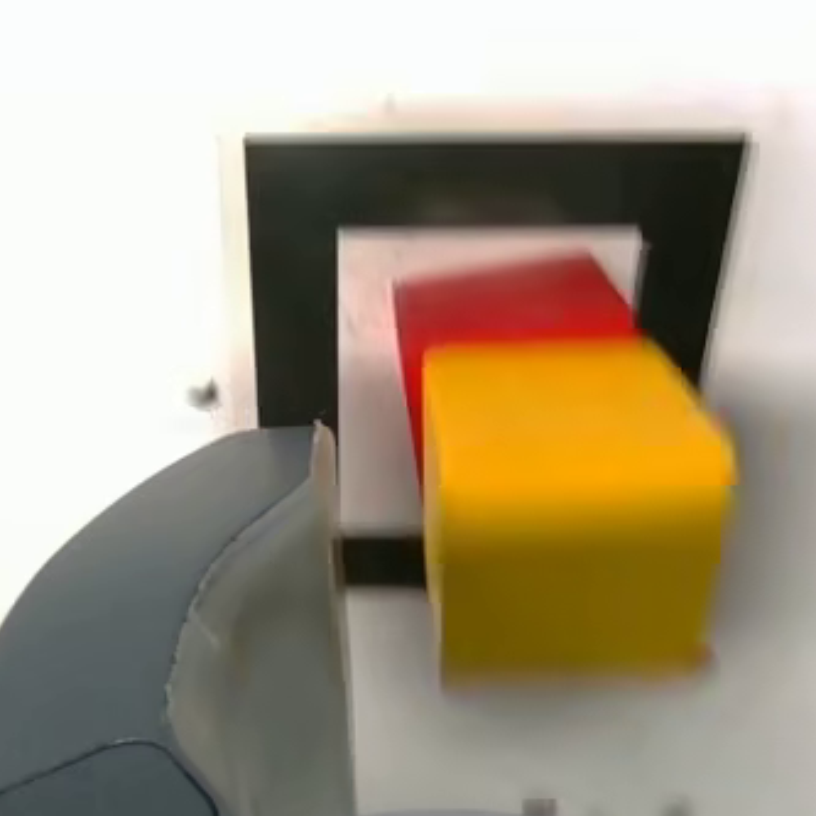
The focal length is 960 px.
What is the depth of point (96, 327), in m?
0.20
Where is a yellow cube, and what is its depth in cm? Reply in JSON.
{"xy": [581, 474], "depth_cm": 13.3}
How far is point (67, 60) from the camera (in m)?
0.18
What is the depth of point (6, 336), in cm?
20.7
